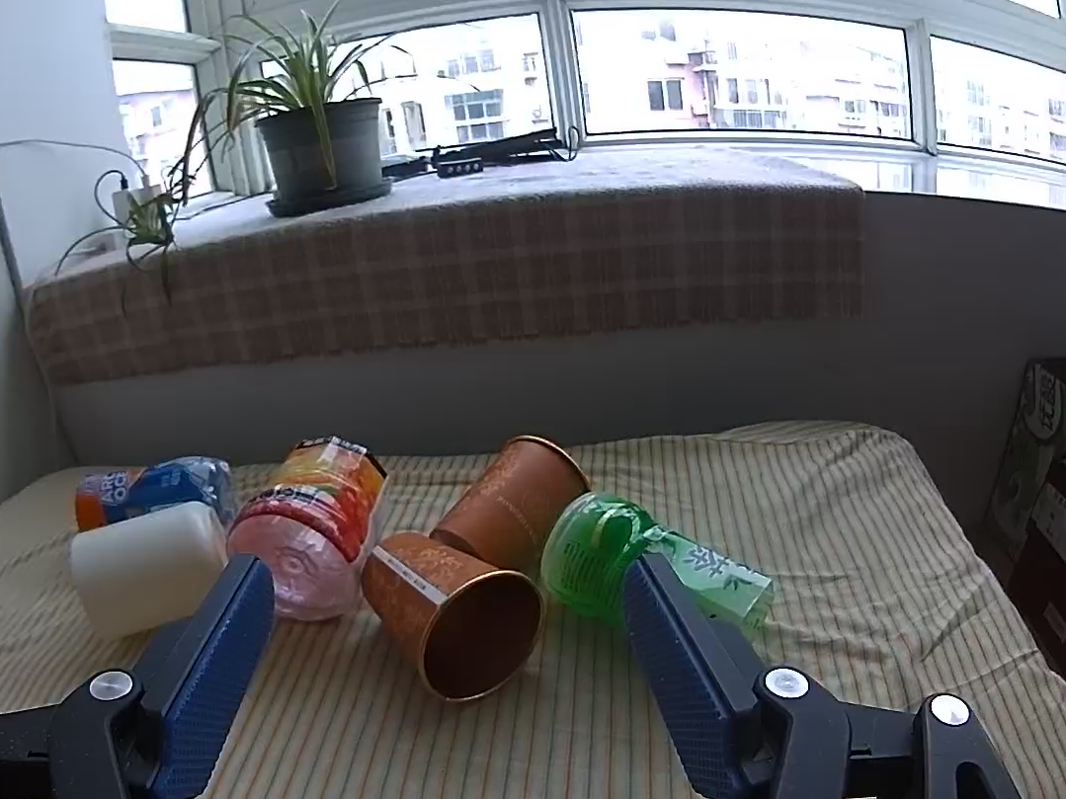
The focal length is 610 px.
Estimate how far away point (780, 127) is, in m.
1.13
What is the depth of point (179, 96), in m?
1.08
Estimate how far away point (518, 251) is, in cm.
53.7
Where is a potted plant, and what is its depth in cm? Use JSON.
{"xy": [287, 82], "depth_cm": 60.4}
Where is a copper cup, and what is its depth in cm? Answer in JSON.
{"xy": [447, 591], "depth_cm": 26.8}
